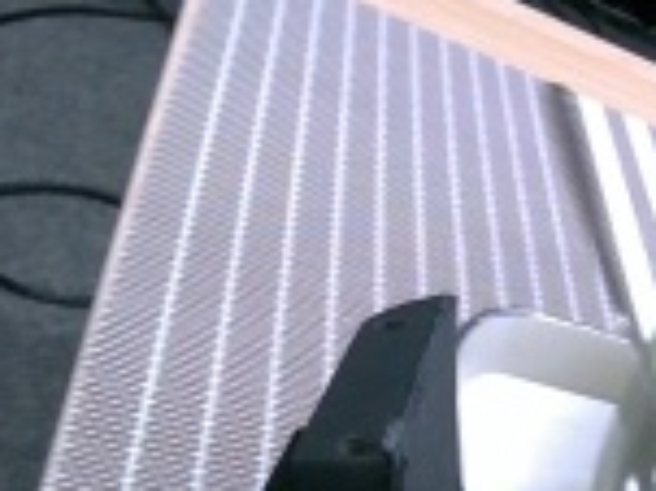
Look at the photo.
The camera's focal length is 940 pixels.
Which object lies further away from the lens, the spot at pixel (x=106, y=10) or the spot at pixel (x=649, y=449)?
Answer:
spot at pixel (x=106, y=10)
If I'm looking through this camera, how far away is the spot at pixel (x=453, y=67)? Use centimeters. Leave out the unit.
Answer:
37.0
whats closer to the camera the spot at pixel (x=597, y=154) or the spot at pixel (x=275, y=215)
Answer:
spot at pixel (x=275, y=215)
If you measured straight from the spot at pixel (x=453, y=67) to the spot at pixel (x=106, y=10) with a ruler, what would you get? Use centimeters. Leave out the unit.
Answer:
123.5
